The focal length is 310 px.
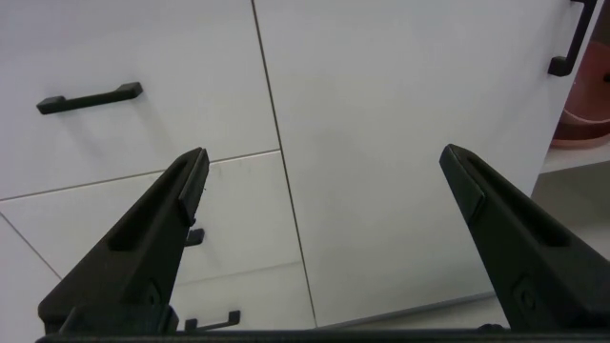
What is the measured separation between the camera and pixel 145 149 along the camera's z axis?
383 mm

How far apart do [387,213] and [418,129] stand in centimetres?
14.7

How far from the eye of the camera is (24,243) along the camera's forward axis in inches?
17.32

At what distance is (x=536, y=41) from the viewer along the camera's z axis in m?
0.38

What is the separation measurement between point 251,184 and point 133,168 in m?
0.15

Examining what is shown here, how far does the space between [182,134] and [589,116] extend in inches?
27.39

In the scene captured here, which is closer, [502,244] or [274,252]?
[502,244]

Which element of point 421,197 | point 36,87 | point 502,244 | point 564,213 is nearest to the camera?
point 502,244

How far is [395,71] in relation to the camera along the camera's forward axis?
0.37 metres

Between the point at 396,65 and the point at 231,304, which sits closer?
the point at 396,65

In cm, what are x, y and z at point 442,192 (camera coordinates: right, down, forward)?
(21.3, 2.6, 49.0)

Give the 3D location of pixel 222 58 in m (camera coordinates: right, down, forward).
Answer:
(-0.089, -0.126, 0.336)

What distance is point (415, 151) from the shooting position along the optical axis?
439 mm

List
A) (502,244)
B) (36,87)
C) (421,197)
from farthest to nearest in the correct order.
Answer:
1. (421,197)
2. (36,87)
3. (502,244)

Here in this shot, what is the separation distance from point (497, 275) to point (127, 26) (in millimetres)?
365

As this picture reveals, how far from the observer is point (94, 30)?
30.8 cm

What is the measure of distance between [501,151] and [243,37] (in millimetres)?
393

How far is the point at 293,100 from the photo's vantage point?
372mm

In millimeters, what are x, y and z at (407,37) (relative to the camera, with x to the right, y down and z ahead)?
(113, -155, 351)

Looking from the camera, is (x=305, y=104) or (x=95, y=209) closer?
(x=305, y=104)

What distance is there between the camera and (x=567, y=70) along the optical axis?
38.5 cm

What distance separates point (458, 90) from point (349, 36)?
163mm

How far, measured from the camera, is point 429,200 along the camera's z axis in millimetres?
495
